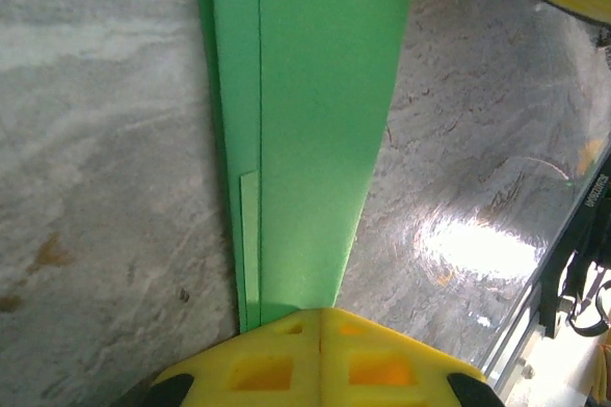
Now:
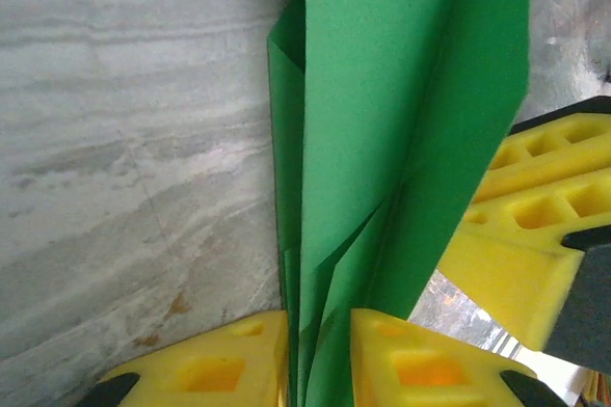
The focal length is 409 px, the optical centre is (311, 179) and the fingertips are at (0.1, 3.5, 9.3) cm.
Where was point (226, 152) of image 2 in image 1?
[109, 30]
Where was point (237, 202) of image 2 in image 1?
[136, 111]
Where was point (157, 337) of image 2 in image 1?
[19, 300]
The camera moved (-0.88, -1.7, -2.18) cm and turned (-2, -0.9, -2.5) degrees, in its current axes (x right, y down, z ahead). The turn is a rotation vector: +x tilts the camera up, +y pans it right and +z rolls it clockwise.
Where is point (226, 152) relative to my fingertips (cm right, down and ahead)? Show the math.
Match in image 1: (109, 30)
Lens distortion: small
Corrected for the turn = (109, 30) rotated by (2, 0.9, 2.5) degrees = (121, 6)
Parallax in y = 6 - 152 = -146 px
Pixels from centre = 6 - 179 = -173 px
Depth = (focal length · move down - pixels from centre · move ahead) / parallax = (409 · (-1.7) - (-173) · (-2.18)) / (-146) = (-695.3 - 377.14) / (-146) = -1072.44 / (-146) = 7.3 cm
Right of the camera = (x - centre x) · depth / focal length = (226 - 311) · 7.3 / 409 = -1.5 cm
Down from the camera = (y - centre y) · depth / focal length = (152 - 179) · 7.3 / 409 = -0.5 cm
From the fingertips = (right, down, depth) - fingertips = (-1.5, -0.5, 7.3) - (0.1, 3.5, 9.3) = (-1.6, -4.0, -2.0) cm
Between the fingers? no
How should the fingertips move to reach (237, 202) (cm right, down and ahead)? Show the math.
Match in image 1: (136, 111)
Lens distortion: small
Corrected for the turn = (136, 111) rotated by (2, 0.9, 2.5) degrees = (146, 89)
Parallax in y = 89 - 202 = -113 px
Pixels from centre = 89 - 179 = -90 px
Depth = (focal length · move down - pixels from centre · move ahead) / parallax = (409 · (-1.7) - (-90) · (-2.18)) / (-113) = (-695.3 - 196.2) / (-113) = -891.5 / (-113) = 7.9 cm
Right of the camera = (x - centre x) · depth / focal length = (237 - 311) · 7.9 / 409 = -1.4 cm
Down from the camera = (y - centre y) · depth / focal length = (202 - 179) · 7.9 / 409 = 0.4 cm
From the fingertips = (right, down, depth) - fingertips = (-1.4, 0.4, 7.9) - (0.1, 3.5, 9.3) = (-1.5, -3.1, -1.4) cm
Between the fingers? no
